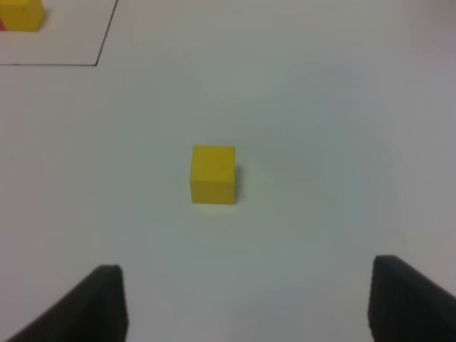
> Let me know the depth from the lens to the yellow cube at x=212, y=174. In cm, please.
38.2
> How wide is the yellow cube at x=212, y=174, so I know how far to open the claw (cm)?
3.9
